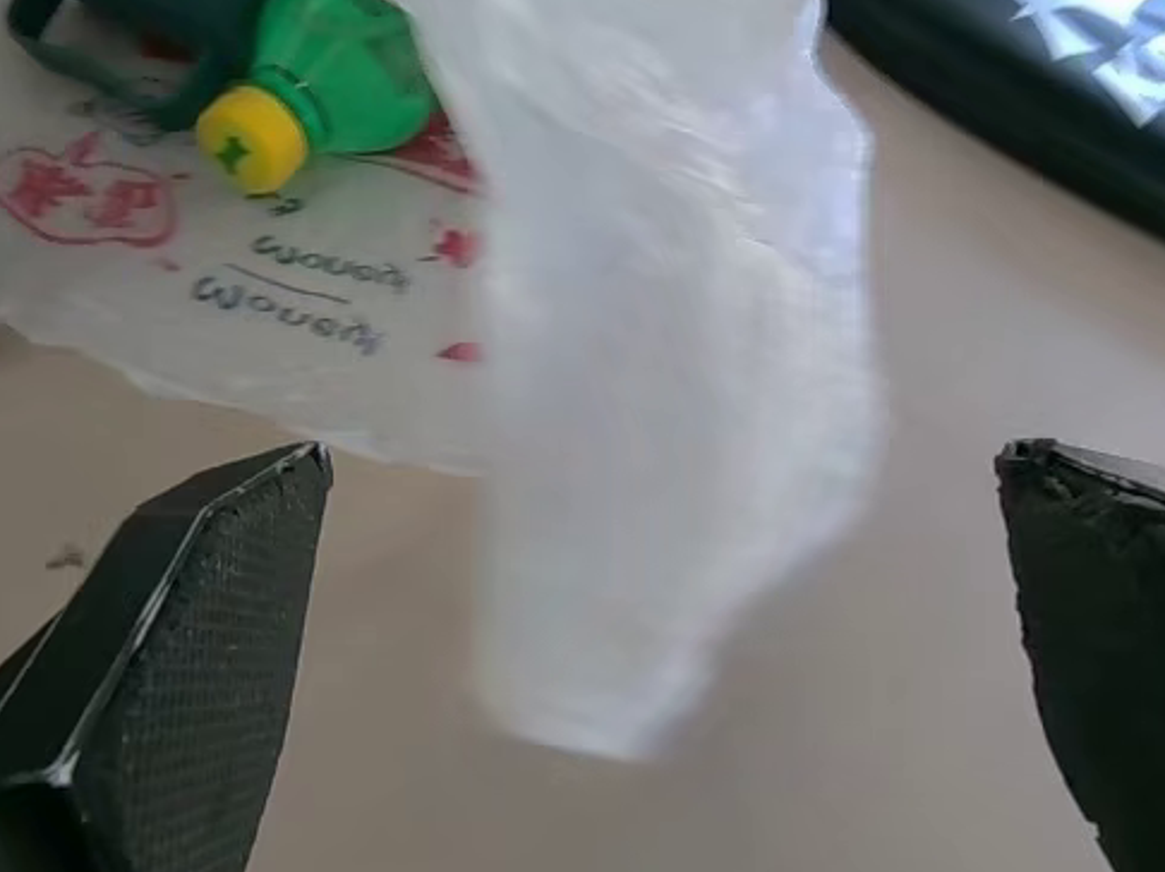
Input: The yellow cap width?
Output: 28 millimetres
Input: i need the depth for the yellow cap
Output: 262 millimetres
